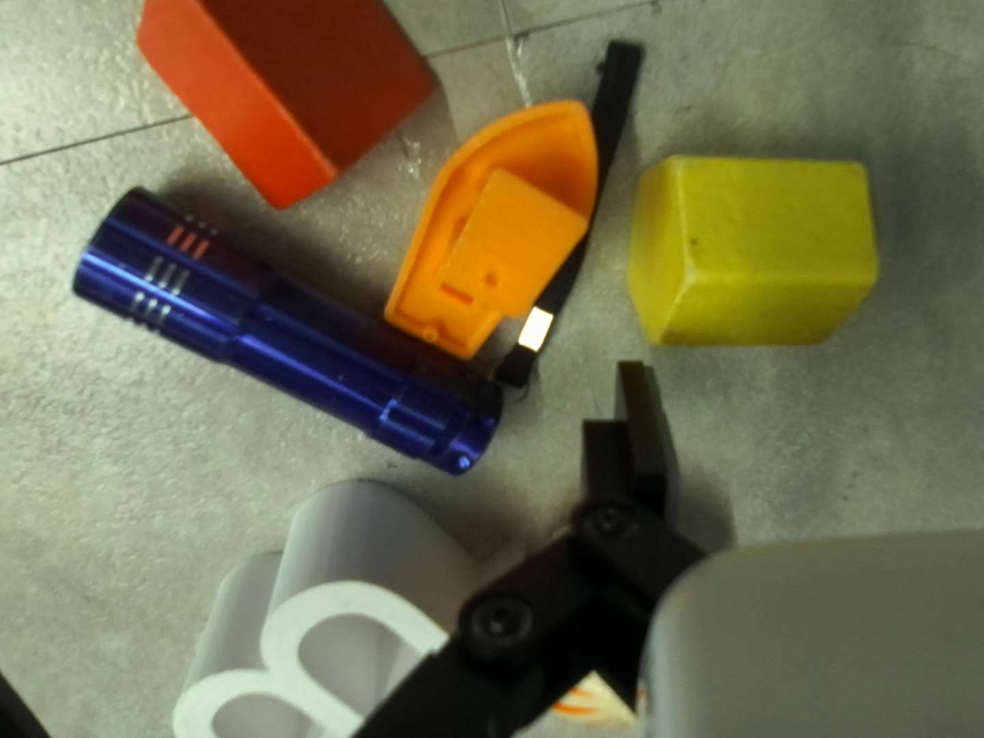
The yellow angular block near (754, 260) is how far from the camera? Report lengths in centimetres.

14.0

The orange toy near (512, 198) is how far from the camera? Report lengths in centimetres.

12.7

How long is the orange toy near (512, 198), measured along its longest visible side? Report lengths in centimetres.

6.1

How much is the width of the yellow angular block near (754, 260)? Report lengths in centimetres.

5.0

